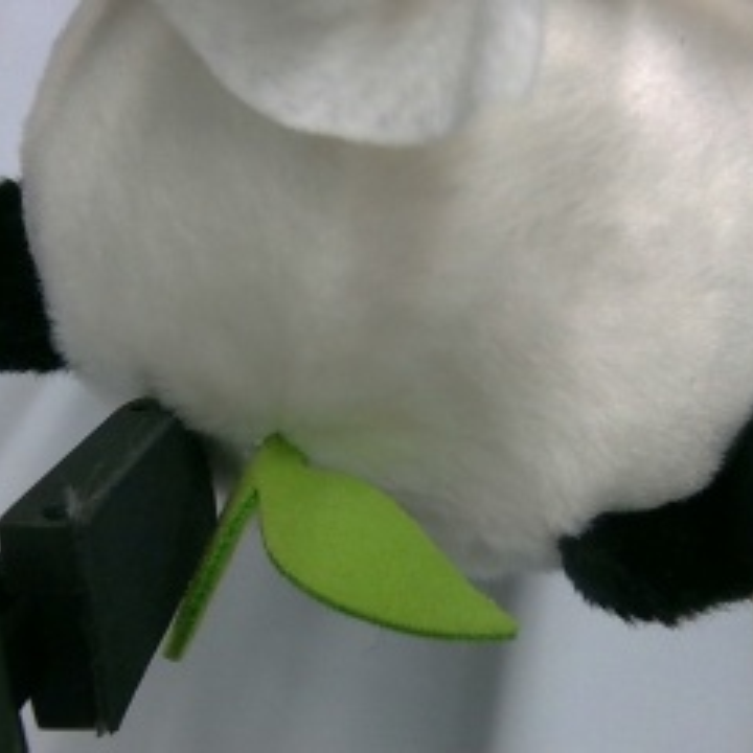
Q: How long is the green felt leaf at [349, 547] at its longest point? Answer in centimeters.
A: 3.1
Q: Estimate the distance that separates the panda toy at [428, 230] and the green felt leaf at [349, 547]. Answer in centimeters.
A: 3.3
